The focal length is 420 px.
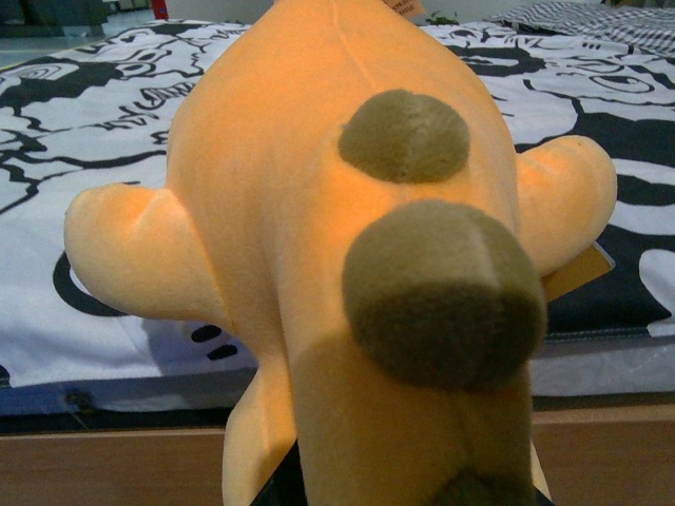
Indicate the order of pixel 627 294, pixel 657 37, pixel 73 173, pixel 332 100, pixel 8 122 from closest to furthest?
pixel 332 100, pixel 627 294, pixel 73 173, pixel 8 122, pixel 657 37

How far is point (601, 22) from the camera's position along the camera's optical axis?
3.474 ft

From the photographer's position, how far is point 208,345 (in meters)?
0.222

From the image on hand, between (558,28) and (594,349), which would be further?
(558,28)

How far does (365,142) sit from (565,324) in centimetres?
21.2

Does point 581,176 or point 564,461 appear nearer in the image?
point 581,176

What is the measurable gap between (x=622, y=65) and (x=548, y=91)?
25.1 cm

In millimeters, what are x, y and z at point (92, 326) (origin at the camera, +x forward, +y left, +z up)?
(218, 129, -36)

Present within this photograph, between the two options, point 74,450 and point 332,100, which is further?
point 74,450

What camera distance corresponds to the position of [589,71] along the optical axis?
0.657m

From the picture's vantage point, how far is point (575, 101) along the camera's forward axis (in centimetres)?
49.7

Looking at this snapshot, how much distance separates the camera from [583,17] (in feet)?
3.841

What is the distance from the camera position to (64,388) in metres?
0.249

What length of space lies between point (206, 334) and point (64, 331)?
72 millimetres

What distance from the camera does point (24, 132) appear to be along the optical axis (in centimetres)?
42.2

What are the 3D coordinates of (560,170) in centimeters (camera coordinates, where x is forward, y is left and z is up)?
(12.8, -6.8, 2.7)

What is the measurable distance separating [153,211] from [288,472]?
3.01 inches

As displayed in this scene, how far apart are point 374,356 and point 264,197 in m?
0.044

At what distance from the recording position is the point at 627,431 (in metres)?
0.282

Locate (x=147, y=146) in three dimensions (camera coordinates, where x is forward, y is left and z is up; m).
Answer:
(0.381, 0.174, 0.102)

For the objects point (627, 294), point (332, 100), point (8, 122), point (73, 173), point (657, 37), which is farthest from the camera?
point (657, 37)

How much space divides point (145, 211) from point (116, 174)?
0.250m

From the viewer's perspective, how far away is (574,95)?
0.522 meters
